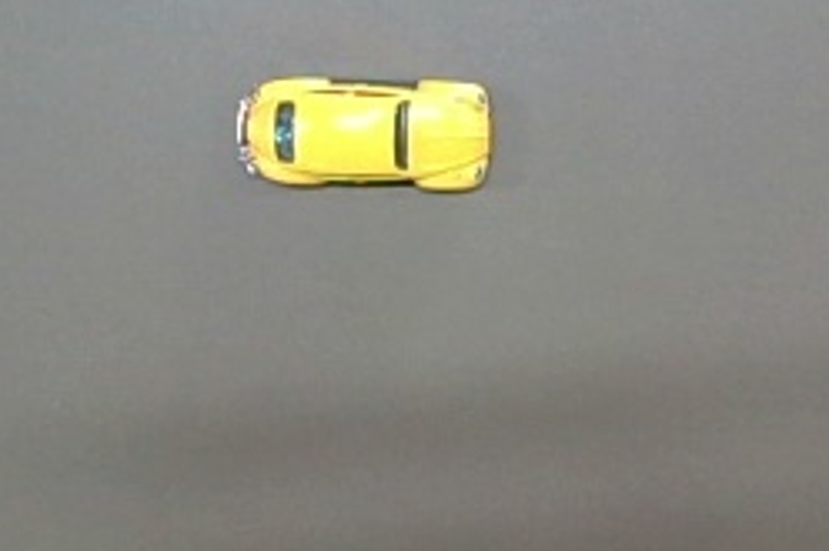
Based on the photo, the length of the yellow car at (309, 131) is estimated at eleven centimetres.
To fit around the yellow car at (309, 131), the fingers should spread four centimetres.
The distance between the camera and the yellow car at (309, 131) comes out to fifty-five centimetres.
